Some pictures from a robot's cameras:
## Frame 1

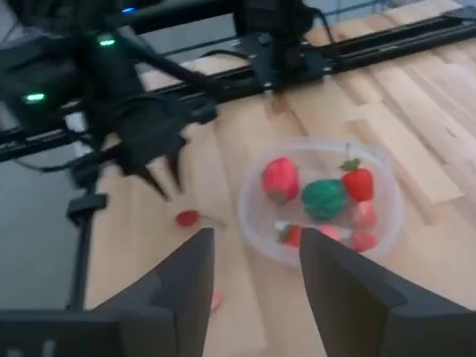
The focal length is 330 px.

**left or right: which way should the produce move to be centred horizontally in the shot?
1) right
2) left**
2) left

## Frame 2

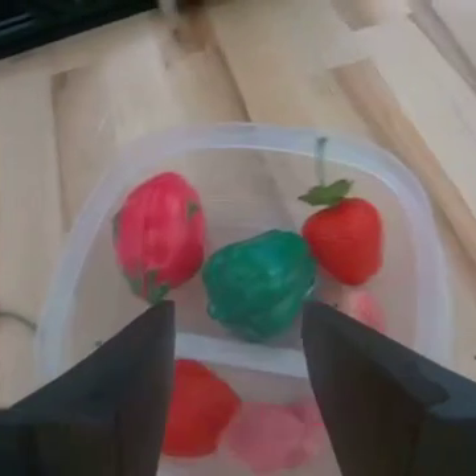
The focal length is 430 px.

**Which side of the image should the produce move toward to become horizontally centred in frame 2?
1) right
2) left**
1) right

